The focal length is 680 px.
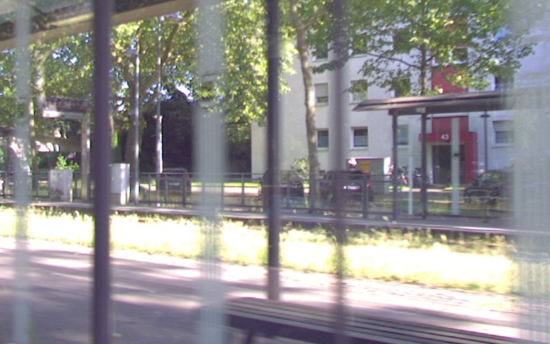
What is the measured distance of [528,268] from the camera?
984 cm

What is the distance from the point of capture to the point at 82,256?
1081 cm

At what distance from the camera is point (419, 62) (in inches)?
1565

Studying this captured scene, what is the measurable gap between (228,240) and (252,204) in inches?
328

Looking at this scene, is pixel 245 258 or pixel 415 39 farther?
pixel 415 39

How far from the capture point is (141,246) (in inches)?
452

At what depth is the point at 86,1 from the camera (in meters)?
3.18

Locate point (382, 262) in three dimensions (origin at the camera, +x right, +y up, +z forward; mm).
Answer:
(1503, -1249, 10021)

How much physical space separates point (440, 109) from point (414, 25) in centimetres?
2580

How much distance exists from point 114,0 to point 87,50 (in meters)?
0.28

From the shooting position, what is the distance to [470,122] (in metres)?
38.4

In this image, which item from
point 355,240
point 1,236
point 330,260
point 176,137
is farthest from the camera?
point 1,236

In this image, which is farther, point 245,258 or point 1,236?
point 1,236

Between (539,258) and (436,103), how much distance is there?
413 centimetres

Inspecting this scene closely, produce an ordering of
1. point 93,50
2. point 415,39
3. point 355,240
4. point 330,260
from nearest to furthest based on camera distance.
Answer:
point 93,50
point 330,260
point 355,240
point 415,39

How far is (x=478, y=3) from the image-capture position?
2154cm

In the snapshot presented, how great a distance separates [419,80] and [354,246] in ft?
94.6

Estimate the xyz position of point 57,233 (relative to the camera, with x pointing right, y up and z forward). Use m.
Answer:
(-4.47, -1.22, 13.66)

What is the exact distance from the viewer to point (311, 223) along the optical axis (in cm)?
1391

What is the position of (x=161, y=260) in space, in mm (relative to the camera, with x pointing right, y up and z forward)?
(-1805, -1341, 10639)

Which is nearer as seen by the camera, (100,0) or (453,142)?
(100,0)

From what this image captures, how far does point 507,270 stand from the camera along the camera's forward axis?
9.52m

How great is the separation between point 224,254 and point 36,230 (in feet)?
18.6
